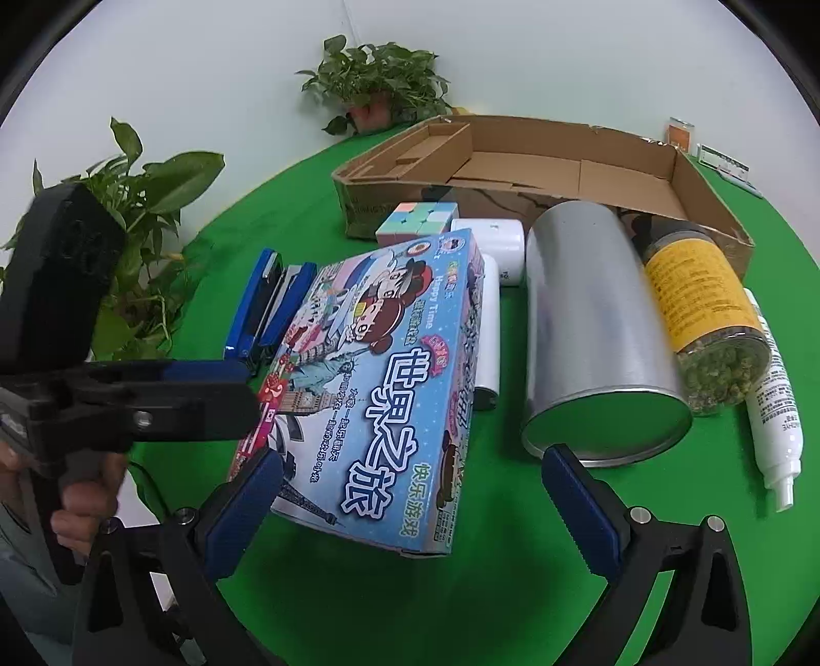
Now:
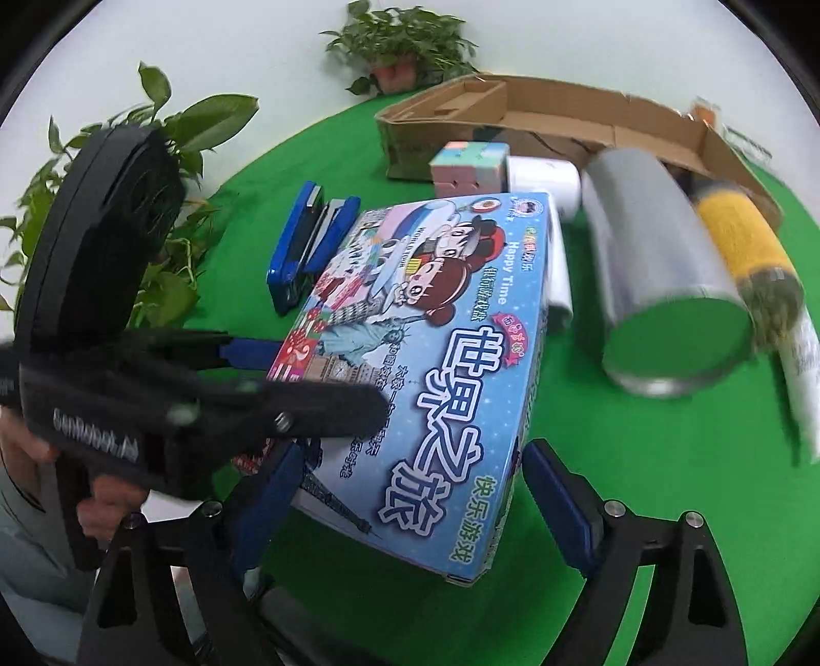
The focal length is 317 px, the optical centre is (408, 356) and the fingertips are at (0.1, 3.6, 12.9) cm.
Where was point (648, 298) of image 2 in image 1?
[572, 366]
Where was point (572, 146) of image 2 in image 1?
[522, 202]
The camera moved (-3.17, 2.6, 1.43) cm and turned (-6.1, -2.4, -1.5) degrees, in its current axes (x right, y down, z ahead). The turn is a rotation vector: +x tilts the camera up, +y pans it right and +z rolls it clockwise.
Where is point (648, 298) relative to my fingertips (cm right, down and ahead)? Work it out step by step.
Same point in image 1: (572, 366)
Lens distortion: too large to triangulate
Estimated depth ≈ 9.7 cm
Right of the camera ≈ 9.4 cm
Down from the camera ≈ -2.3 cm
From the fingertips = (right, down, depth) - fingertips = (9.4, -2.3, 9.7) - (0.1, 3.6, 12.9) = (9.3, -5.9, -3.2) cm
Between the fingers? no
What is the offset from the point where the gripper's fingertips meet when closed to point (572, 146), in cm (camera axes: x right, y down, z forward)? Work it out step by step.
Same point in image 1: (522, 202)
Lens distortion: too large to triangulate
Estimated depth ≈ 19.5 cm
Right of the camera ≈ 13.7 cm
Down from the camera ≈ -17.6 cm
From the fingertips = (right, down, depth) - fingertips = (13.7, -17.6, 19.5) - (0.1, 3.6, 12.9) = (13.6, -21.2, 6.6) cm
Between the fingers? no
